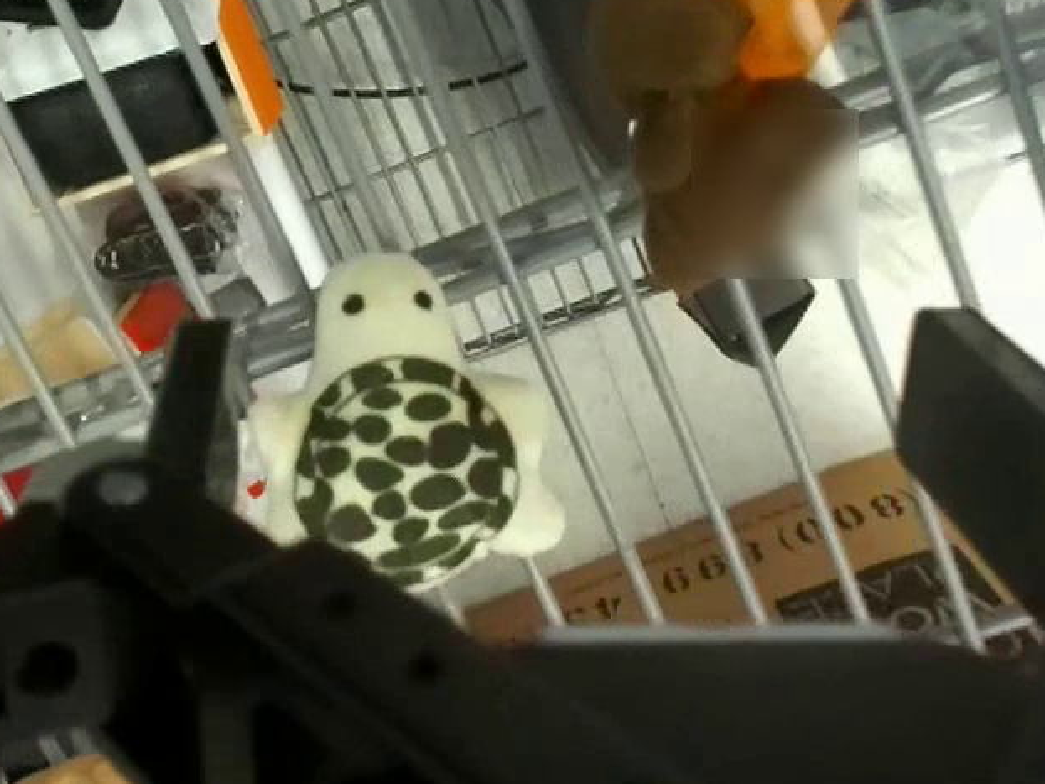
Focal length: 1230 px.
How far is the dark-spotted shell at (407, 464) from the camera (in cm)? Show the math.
Actual size ≈ 4.7 cm
Edge pixels: (309, 411), (508, 519)
Size in the image = √((508 − 309)² + (519 − 411)²) = 226 px
Distance from the camera = focal length × actual size ÷ size in the image = 1230 × 4.7 ÷ 226 = 25.6 cm
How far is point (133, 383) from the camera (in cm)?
27.6
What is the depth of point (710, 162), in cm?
21.0
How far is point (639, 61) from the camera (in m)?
0.211
